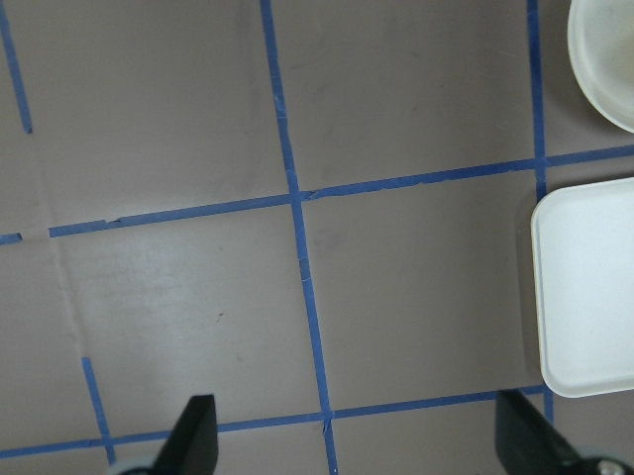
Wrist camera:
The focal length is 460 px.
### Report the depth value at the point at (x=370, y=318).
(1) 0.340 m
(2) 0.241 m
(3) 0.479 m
(3)

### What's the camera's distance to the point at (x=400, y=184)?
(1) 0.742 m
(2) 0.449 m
(2)

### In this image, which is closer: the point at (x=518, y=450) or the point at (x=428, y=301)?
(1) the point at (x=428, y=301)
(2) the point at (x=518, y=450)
(2)

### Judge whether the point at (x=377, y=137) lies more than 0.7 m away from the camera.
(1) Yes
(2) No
(2)

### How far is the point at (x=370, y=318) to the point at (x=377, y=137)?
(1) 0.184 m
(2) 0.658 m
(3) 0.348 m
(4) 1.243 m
(1)

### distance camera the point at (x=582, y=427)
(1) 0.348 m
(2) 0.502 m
(2)

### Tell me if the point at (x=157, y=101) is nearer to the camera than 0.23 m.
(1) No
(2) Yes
(1)

